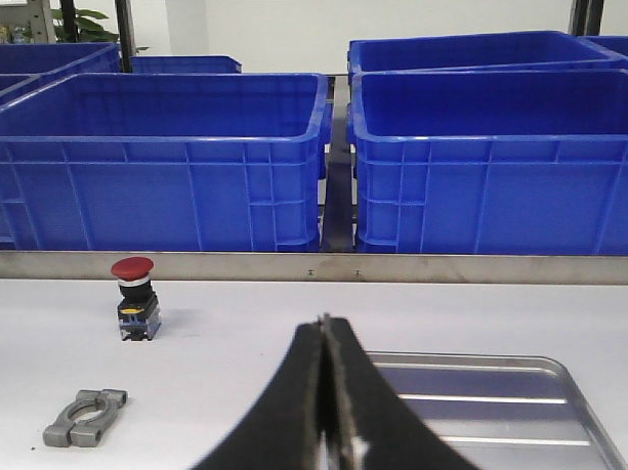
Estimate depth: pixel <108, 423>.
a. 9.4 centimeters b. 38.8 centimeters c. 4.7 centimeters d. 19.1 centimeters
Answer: b. 38.8 centimeters
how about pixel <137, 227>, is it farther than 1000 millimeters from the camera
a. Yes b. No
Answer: b. No
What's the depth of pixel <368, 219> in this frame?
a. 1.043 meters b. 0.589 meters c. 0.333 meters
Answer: b. 0.589 meters
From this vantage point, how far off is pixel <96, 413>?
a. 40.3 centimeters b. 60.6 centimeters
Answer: a. 40.3 centimeters
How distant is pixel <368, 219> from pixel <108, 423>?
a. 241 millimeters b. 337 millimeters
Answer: b. 337 millimeters
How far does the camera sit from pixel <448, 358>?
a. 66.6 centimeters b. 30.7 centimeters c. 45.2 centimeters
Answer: c. 45.2 centimeters
